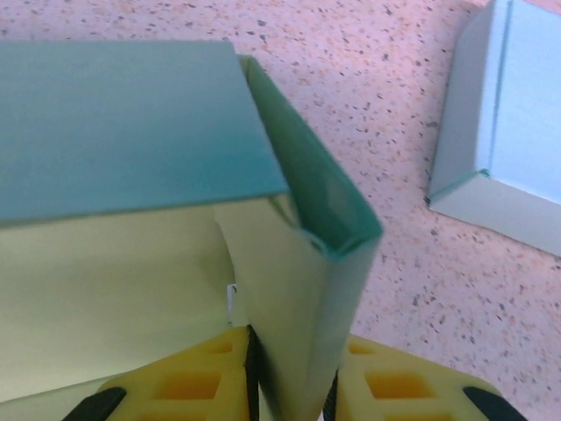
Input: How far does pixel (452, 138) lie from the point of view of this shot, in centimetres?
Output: 18.3 centimetres.
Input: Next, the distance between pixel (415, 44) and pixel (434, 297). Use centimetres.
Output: 14.5 centimetres.
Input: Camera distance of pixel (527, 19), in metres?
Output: 0.177 metres.
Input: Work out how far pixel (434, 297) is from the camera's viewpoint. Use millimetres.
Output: 179 millimetres.
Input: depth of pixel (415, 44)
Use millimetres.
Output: 215 millimetres.
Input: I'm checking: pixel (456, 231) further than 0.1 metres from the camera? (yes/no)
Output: Yes.
